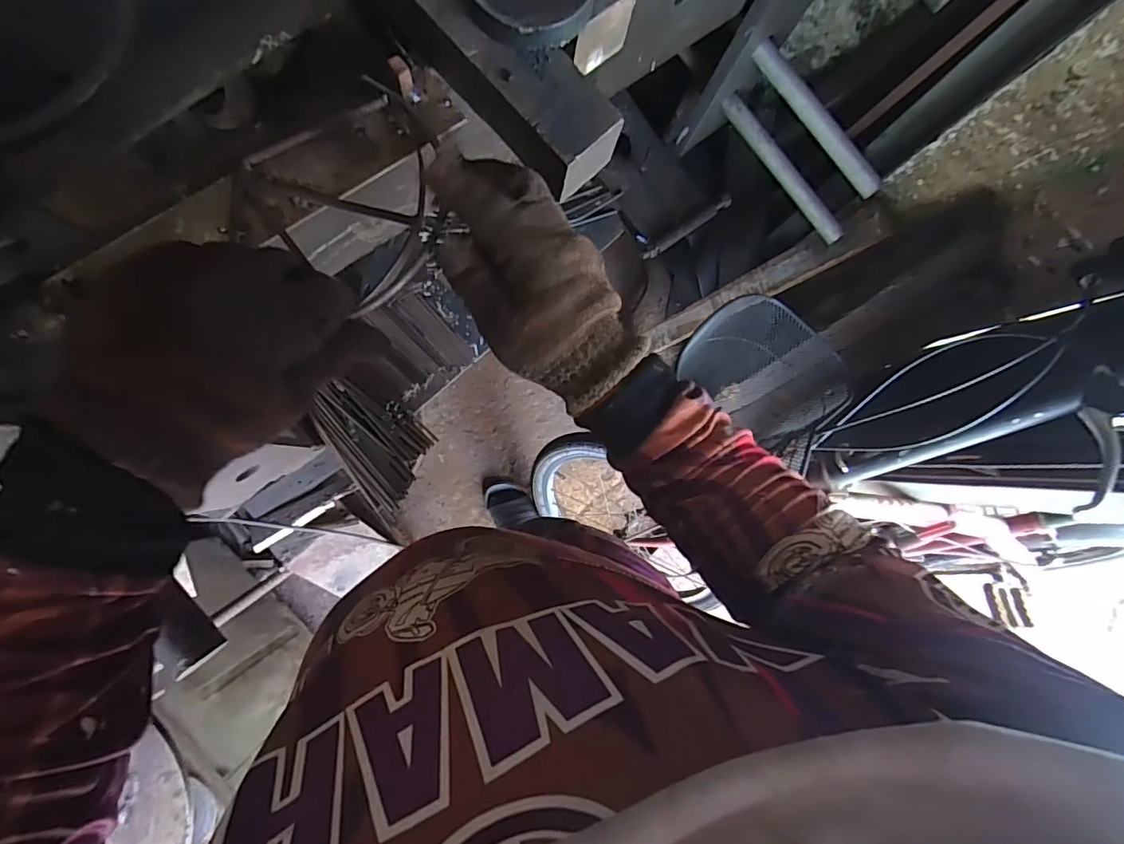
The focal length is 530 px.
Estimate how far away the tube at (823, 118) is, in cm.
65.4
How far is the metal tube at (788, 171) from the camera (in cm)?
74.7
